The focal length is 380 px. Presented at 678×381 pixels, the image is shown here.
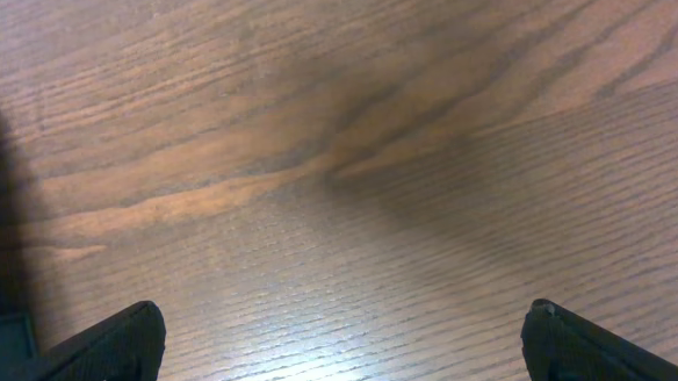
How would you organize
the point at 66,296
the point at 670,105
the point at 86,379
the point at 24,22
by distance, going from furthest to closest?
the point at 24,22 > the point at 66,296 > the point at 670,105 > the point at 86,379

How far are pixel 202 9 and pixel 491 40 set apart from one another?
0.171 meters

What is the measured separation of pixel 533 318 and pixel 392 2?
18.6cm

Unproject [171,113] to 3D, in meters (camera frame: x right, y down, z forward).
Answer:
(-0.099, -0.046, 0.222)

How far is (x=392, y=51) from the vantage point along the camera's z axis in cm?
21.0

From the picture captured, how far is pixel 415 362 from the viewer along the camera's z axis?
186 millimetres

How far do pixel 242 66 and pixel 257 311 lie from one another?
139mm

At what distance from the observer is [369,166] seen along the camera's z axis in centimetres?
20.2

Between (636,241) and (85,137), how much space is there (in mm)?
307

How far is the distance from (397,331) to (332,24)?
0.564 feet

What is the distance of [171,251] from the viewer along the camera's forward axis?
8.25 inches

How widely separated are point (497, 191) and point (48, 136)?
0.870 ft

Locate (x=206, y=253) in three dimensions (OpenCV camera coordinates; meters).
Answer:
(-0.073, 0.035, 0.207)

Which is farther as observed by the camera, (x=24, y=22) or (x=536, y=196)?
(x=24, y=22)

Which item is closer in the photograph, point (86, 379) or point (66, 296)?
point (86, 379)

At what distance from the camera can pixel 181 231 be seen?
210 mm

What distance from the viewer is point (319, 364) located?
0.191 m

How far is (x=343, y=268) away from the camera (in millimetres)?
197

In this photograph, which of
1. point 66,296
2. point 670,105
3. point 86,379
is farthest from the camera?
point 66,296

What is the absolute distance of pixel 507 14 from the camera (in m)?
0.205

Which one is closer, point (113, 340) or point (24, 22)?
point (113, 340)

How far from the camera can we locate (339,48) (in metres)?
0.214

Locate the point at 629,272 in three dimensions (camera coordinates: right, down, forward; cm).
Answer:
(14.0, 3.9, 17.9)
